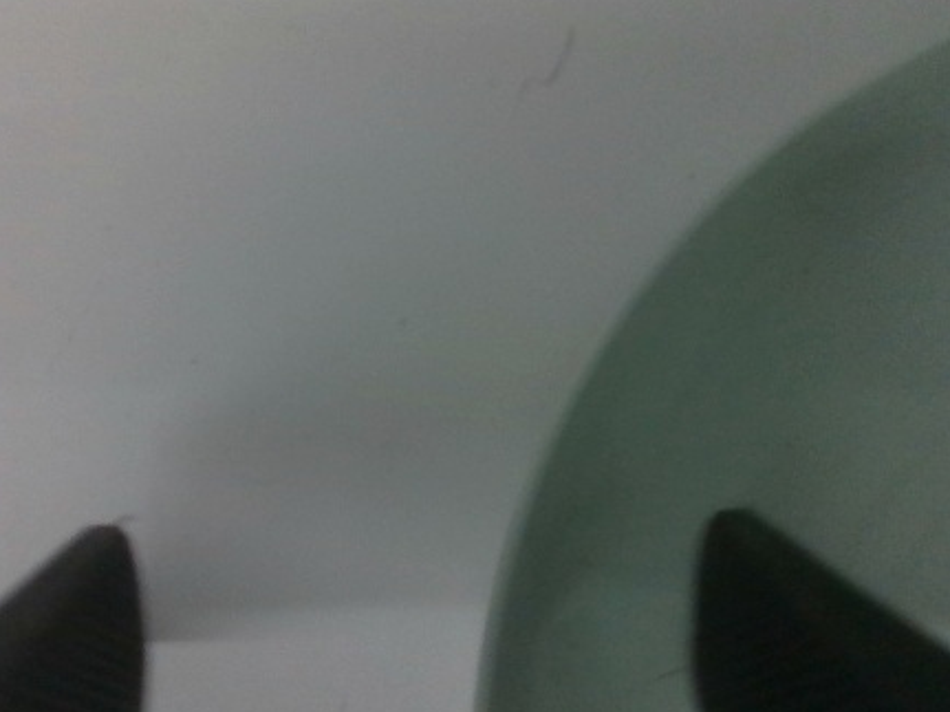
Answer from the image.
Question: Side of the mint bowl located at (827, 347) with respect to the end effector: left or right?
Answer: right

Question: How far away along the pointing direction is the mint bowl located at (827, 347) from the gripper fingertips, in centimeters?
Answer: 3.5 cm

